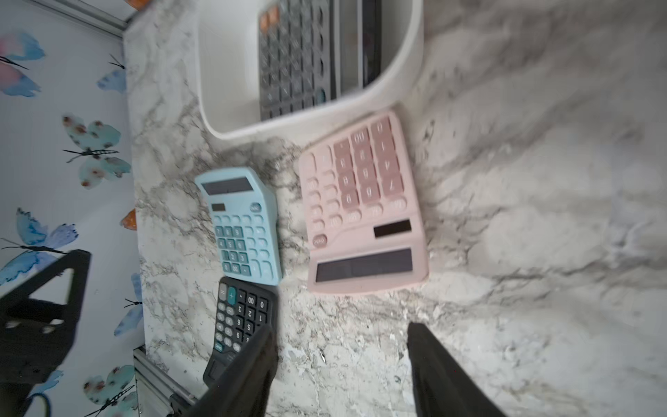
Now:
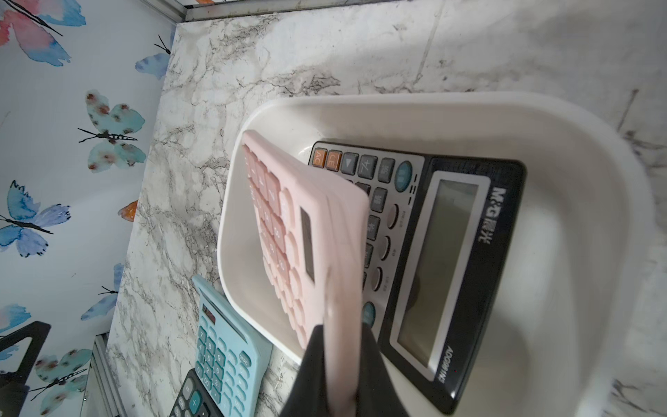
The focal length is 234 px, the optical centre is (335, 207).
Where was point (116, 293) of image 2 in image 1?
[140, 302]
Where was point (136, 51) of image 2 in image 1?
[94, 71]
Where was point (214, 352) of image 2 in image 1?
[232, 234]
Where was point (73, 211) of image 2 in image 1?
[79, 229]
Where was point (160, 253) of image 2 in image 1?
[167, 221]
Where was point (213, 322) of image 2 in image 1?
[223, 210]
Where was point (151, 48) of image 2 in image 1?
[107, 66]
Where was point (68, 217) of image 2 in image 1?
[76, 235]
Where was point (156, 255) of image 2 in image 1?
[164, 226]
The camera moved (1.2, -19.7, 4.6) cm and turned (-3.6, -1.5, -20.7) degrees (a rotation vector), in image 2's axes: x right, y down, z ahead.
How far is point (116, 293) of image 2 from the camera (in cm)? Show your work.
Match in image 1: (140, 302)
Lens distortion: small
Without the rotation = (140, 302) rotated by (3.6, 1.5, 20.7) degrees = (135, 213)
Parallax in y = 213 - 293 = -80 px
Pixels from centre = 213 - 207 = 6 px
Depth = (focal length * move down - pixels from centre * move ahead) / parallax = (234 * (-19.7) - 6 * 4.6) / (-80) = (-4609.8 - 27.6) / (-80) = -4637.4 / (-80) = 58.0 cm
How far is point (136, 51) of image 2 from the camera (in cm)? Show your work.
Match in image 1: (94, 71)
Lens distortion: small, but non-square pixels can throw off triangulation
Estimated depth ~ 46.8 cm
